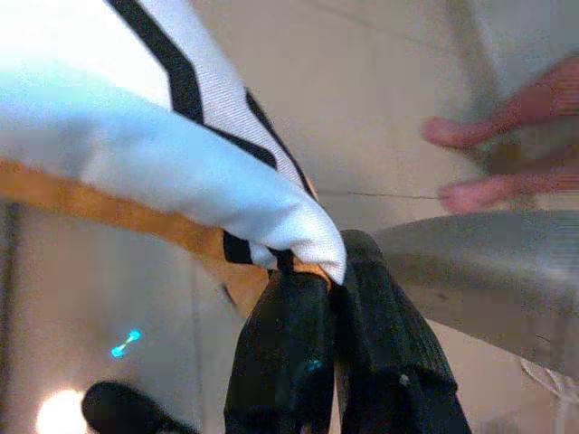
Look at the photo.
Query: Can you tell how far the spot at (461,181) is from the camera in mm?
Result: 1085 mm.
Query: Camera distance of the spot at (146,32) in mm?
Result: 74 mm.
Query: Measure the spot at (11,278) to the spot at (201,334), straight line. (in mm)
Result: 277 mm.
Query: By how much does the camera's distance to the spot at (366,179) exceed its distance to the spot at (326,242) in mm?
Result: 804 mm.
